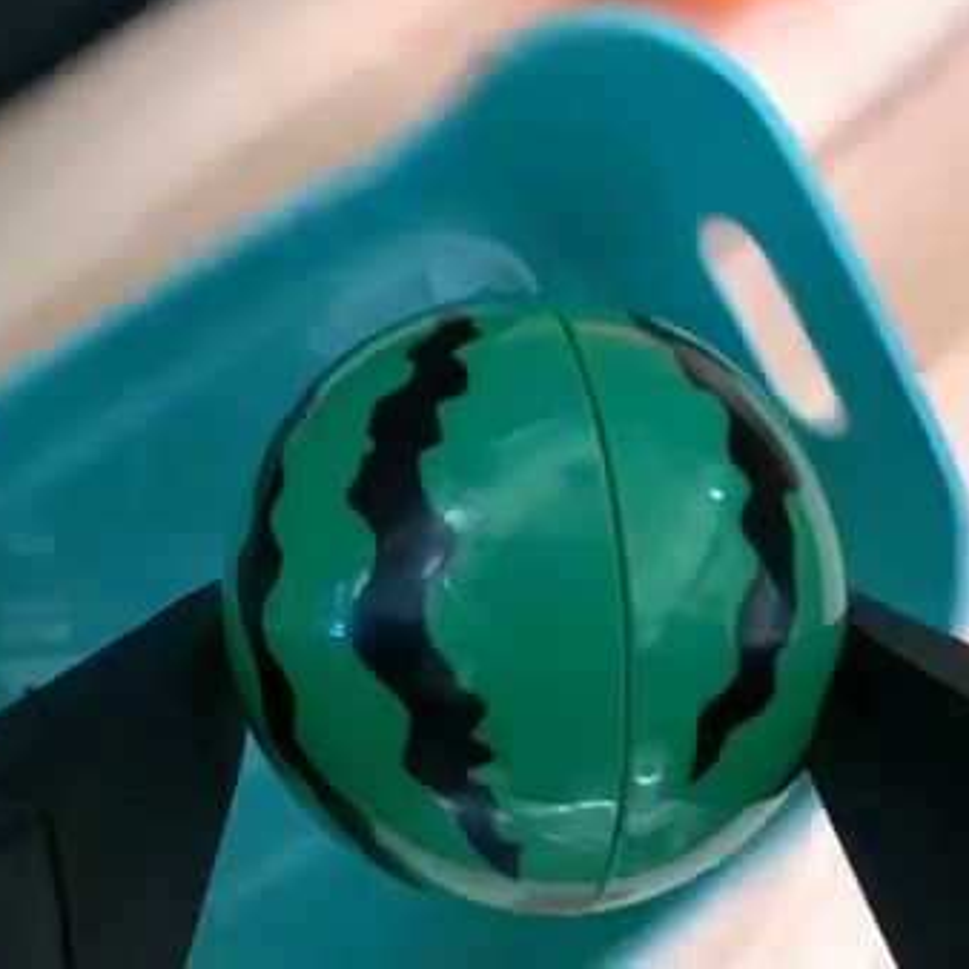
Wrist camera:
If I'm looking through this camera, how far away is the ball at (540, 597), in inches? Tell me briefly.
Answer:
In this image, the depth of the ball at (540, 597) is roughly 2.6in.
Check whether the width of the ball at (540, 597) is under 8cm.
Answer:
Yes.
